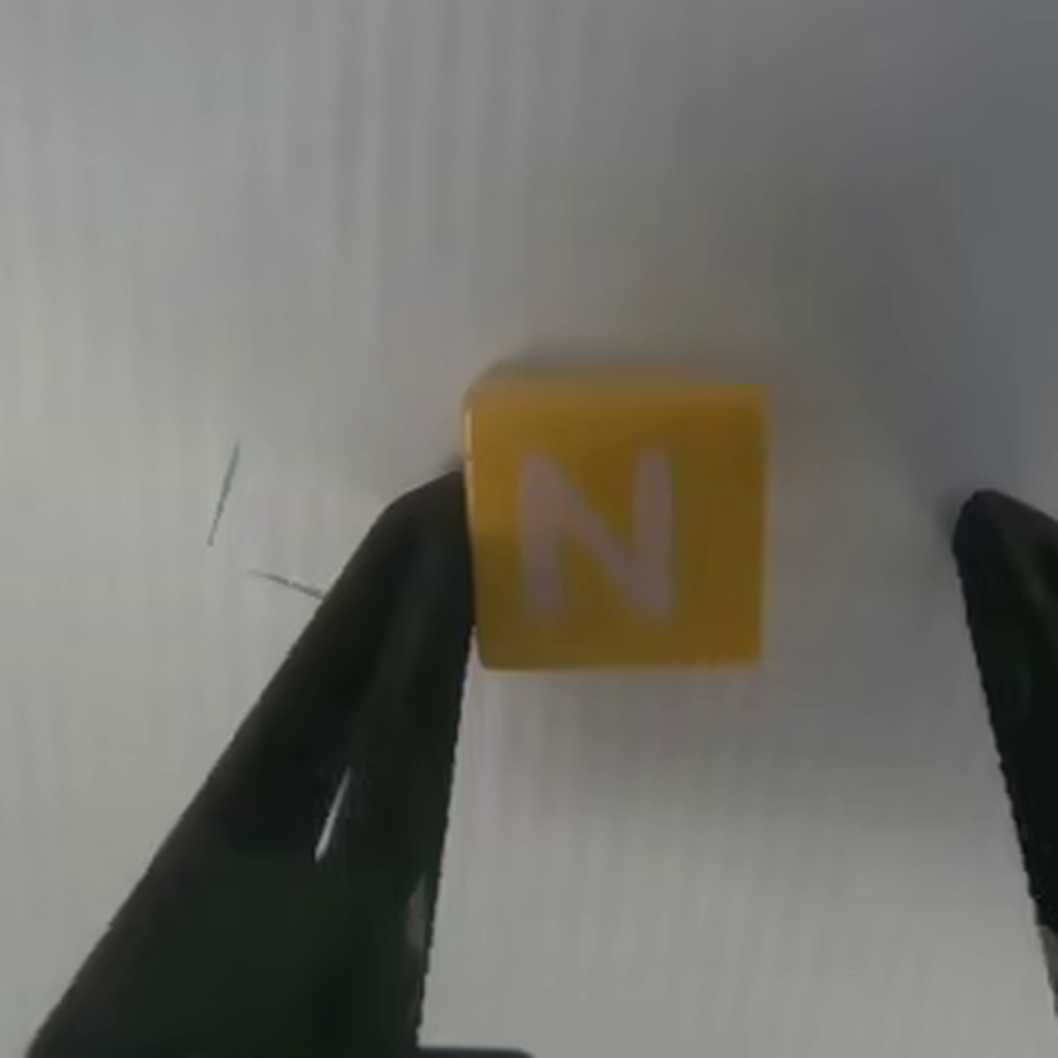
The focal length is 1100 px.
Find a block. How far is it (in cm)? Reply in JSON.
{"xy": [615, 456], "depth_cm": 11.5}
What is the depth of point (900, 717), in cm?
13.0
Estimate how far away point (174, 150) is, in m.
0.108
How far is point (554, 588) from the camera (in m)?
0.119
